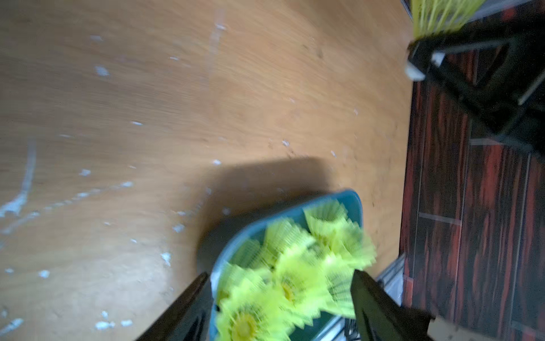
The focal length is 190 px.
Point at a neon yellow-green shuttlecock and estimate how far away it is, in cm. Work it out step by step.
Pixel: (298, 274)
Edge pixels: (284, 294), (324, 275)
Apparent span = √((324 - 284)² + (294 - 275)²) = 44 px
Real span ≈ 5.1 cm
Depth = focal length × real span / apparent span = 190 × 5.1 / 44 = 22.0 cm
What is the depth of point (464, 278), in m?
0.565
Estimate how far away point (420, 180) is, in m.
0.632
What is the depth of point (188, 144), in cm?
19.0
